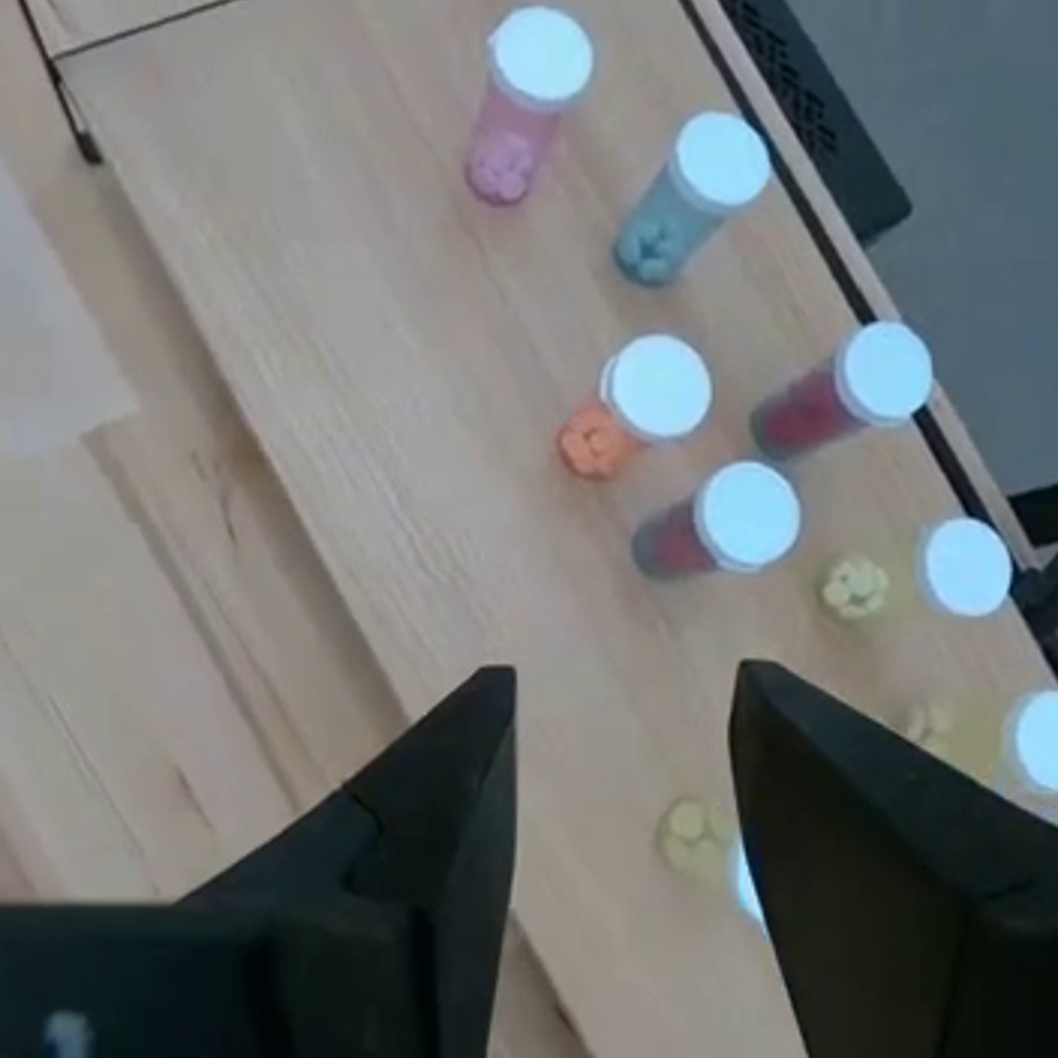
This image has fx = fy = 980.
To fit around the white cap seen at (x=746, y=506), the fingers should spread 1.1 inches.
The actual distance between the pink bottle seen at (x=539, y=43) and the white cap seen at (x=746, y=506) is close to 5.1 inches.
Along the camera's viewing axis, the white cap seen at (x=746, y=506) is 9.6 inches out.
